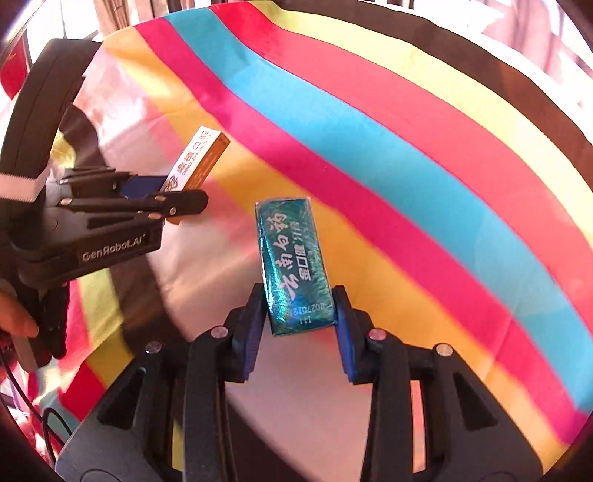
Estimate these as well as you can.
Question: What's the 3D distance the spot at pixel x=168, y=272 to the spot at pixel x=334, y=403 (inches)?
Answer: 6.0 in.

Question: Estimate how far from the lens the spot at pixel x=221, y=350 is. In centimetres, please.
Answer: 7.1 cm.

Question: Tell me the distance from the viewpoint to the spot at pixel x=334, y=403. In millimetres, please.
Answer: 126 mm.

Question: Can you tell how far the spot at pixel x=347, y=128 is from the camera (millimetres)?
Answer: 212 mm.

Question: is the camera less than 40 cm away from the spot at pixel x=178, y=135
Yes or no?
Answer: Yes.

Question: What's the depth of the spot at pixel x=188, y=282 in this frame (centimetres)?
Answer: 14.7 cm.

